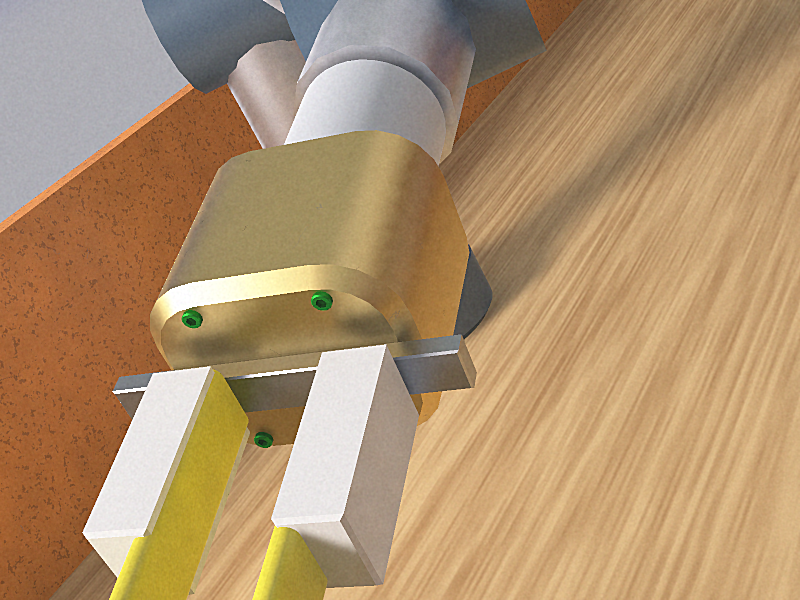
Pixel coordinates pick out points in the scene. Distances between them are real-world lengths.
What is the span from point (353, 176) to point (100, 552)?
0.107 m

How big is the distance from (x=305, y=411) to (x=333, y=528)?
33 millimetres

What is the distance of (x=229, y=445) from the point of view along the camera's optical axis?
0.287 metres

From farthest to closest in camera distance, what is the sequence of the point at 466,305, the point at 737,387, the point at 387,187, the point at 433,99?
the point at 466,305 > the point at 737,387 > the point at 433,99 > the point at 387,187

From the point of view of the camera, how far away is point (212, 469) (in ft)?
0.911

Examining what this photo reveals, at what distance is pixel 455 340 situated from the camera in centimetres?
27.2

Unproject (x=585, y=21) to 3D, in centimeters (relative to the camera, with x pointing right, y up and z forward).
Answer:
(16.5, 24.8, 106.3)

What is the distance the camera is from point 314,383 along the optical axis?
10.55 inches

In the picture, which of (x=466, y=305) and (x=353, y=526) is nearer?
(x=353, y=526)

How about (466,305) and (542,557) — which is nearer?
(542,557)

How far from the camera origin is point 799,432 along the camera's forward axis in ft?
1.377

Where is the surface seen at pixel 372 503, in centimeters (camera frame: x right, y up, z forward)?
(-0.6, -4.3, 25.0)

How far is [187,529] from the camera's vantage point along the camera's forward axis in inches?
10.39

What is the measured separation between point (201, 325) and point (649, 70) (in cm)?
63.6

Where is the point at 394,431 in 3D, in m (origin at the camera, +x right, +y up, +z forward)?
(-0.001, -0.030, 0.268)

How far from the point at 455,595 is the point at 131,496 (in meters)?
0.198

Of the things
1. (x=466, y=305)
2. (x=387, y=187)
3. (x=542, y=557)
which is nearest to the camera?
(x=387, y=187)

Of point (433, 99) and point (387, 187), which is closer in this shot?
point (387, 187)

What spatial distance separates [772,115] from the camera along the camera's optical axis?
2.227 feet

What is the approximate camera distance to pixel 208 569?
0.529m

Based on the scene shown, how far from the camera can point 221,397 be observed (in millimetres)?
286

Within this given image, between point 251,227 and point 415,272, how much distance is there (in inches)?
1.67

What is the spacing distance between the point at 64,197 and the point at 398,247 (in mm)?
382
